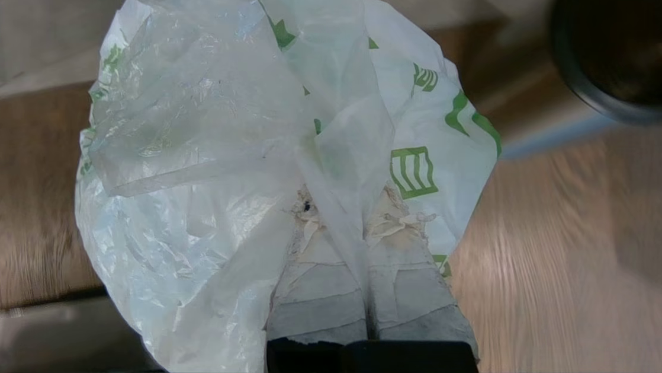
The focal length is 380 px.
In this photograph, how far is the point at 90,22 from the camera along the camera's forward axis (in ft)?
2.42

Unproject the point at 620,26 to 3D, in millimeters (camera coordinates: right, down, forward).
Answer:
(356, -197, 479)

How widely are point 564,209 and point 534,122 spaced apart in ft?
0.93

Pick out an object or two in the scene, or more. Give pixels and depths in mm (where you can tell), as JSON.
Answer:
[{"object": "bin", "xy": [628, 38], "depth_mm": 481}, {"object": "trash bag", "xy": [201, 145]}]

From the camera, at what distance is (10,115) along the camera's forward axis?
28.86 inches

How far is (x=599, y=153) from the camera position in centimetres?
74.8

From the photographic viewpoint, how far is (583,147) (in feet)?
2.43

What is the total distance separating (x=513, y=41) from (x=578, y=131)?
0.486 ft

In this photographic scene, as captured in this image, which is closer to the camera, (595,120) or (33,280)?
(595,120)

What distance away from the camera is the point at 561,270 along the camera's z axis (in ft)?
2.44

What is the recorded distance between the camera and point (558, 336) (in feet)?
2.46

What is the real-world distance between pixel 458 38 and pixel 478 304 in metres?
0.51

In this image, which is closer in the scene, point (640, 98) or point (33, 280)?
point (640, 98)

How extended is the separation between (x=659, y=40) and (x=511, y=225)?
1.225 feet

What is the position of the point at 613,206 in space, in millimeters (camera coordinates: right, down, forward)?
(540, 39, 751)

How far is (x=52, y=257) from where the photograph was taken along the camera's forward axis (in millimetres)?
727

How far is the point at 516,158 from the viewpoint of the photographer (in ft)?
2.38
